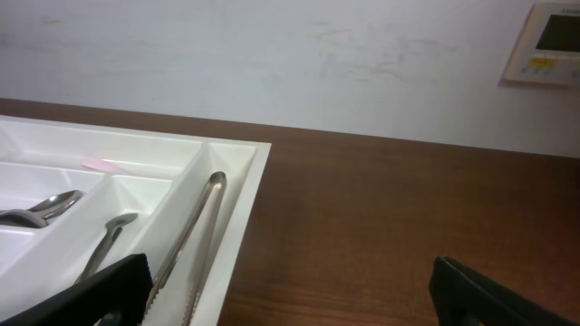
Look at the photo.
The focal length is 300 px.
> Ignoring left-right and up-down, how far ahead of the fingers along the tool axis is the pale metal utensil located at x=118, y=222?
8.2 inches.
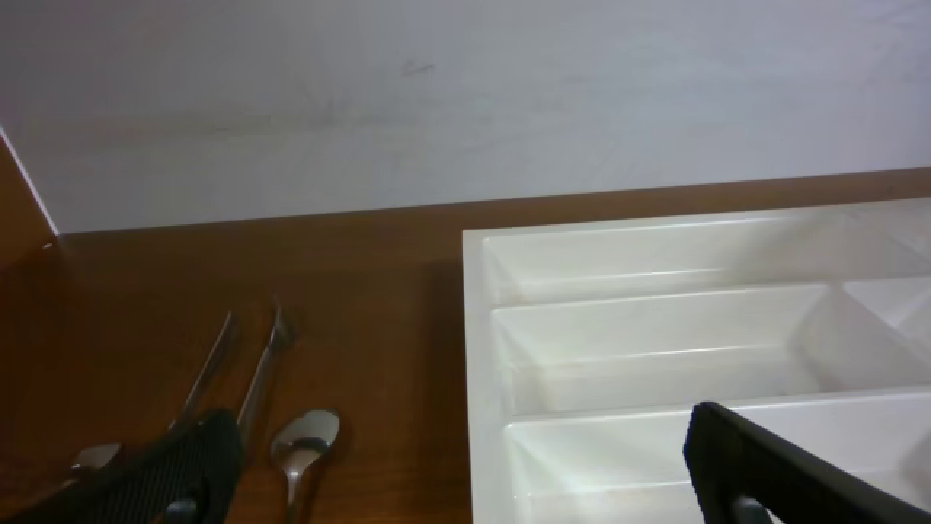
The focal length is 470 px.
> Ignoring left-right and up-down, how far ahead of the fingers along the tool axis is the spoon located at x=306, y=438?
6.0 inches.
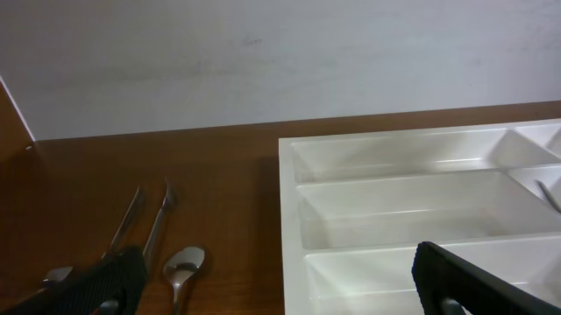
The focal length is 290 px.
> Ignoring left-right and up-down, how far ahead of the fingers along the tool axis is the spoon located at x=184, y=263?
6.0 inches.
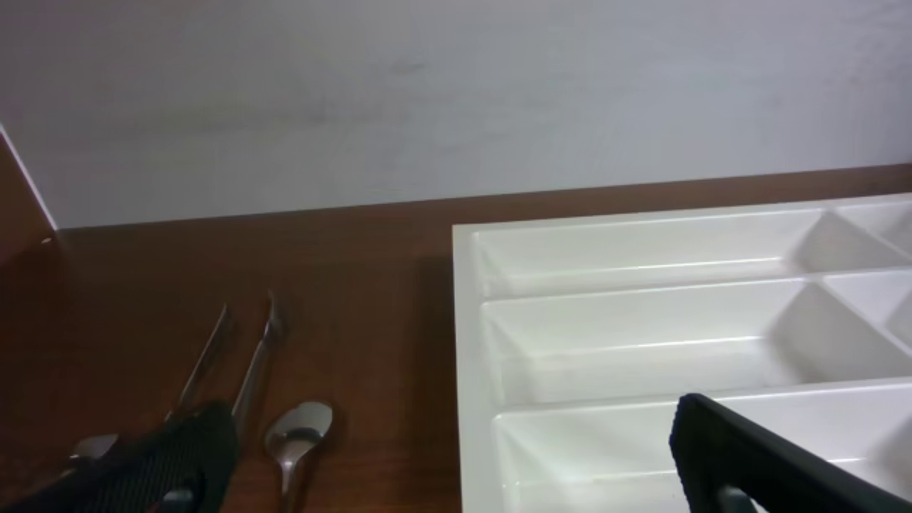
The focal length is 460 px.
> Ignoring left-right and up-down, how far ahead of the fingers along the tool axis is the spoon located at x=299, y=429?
6.0 inches.
